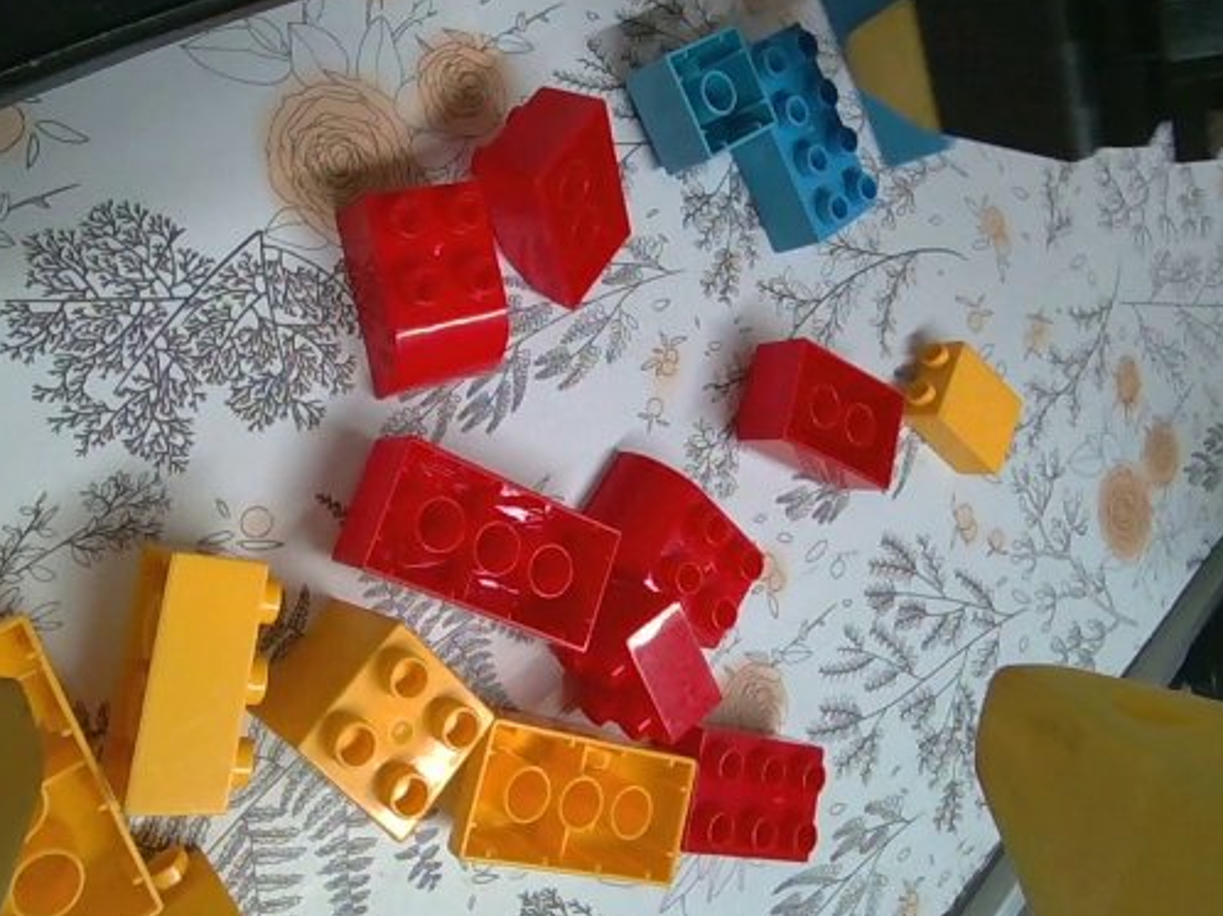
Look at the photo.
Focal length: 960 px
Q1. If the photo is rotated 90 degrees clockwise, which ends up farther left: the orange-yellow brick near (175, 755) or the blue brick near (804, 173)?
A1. the orange-yellow brick

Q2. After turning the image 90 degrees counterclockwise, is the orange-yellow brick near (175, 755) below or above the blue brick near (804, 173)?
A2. below

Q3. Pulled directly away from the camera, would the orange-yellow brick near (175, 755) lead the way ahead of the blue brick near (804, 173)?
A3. no

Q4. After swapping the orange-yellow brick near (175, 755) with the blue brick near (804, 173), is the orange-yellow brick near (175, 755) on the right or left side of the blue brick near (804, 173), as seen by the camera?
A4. right

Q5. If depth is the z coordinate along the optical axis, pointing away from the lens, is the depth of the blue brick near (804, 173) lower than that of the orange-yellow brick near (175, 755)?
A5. no

